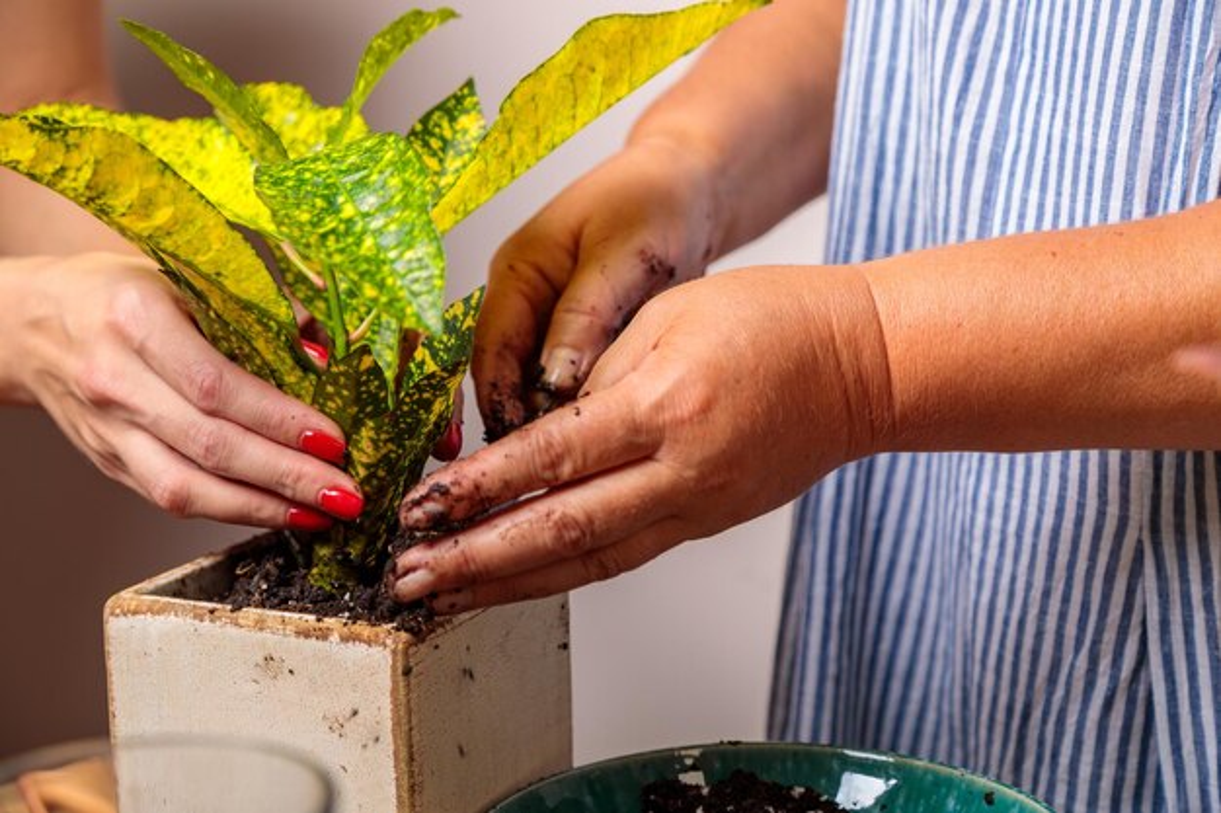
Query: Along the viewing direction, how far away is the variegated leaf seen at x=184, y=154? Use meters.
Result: 0.851 m.
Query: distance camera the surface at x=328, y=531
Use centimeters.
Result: 83.9 cm.
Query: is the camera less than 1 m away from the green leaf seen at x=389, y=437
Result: Yes.
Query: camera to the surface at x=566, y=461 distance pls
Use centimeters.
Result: 77.2 cm.
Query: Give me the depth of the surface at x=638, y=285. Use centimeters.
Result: 93.6 cm.
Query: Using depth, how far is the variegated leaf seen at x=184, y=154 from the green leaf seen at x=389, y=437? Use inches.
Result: 5.3 in.
